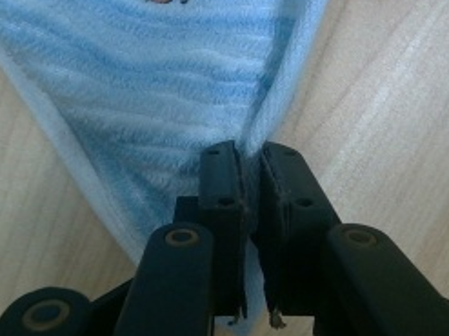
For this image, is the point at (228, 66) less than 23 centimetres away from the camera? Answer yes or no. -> yes
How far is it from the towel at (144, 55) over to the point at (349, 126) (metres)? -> 0.06 metres
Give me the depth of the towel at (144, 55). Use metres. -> 0.09 metres
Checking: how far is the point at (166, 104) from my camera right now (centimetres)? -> 10 centimetres
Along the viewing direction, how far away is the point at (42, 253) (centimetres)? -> 12 centimetres
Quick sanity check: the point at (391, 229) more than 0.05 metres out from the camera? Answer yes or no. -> yes
